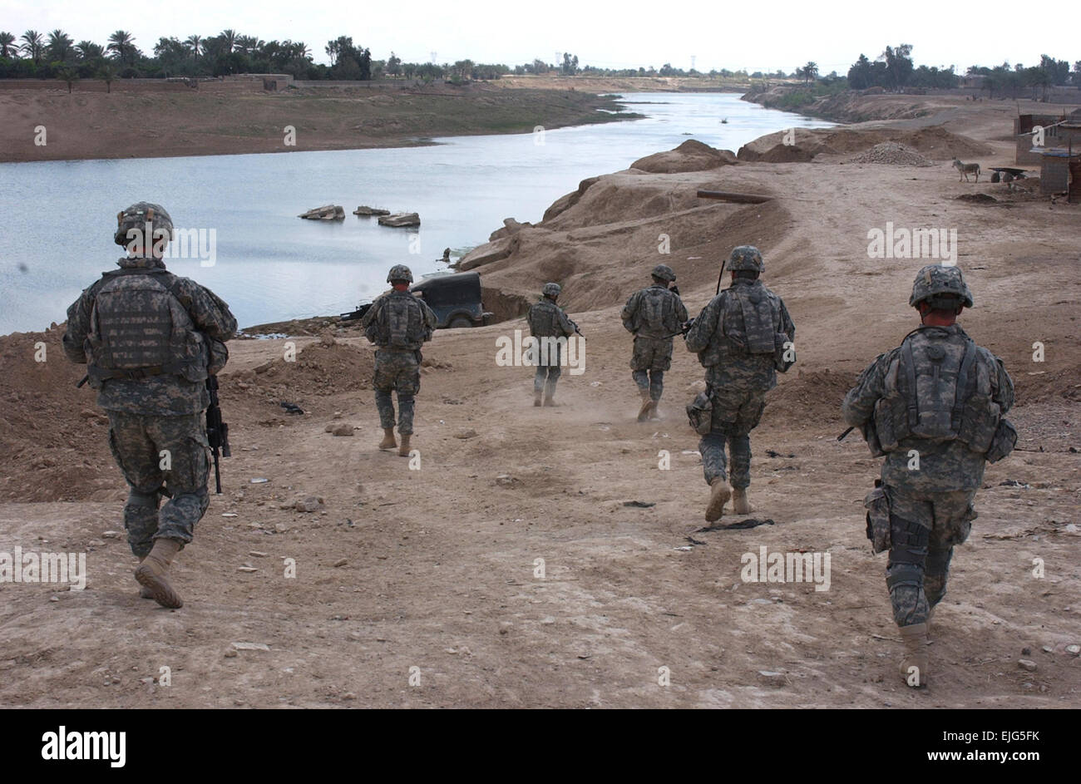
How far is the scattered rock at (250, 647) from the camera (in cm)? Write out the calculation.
Endpoints: (232, 645), (269, 647)
Real span: about 17.5 cm
Span in the image = sqrt((269 - 232)^2 + (647 - 645)^2) = 37 px
Focal length: about 1020 px
Depth = focal length * real span / span in the image = 1020 * 17.5 / 37 = 482.4 cm
